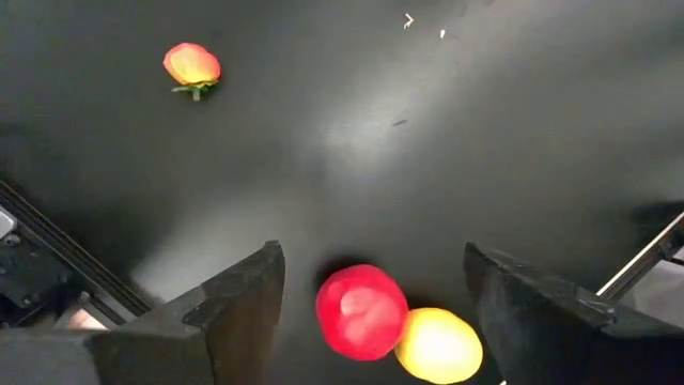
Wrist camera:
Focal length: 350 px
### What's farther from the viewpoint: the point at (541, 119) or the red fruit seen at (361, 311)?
point at (541, 119)

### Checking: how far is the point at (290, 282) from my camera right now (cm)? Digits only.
29.2

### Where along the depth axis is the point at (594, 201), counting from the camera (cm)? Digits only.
33.1

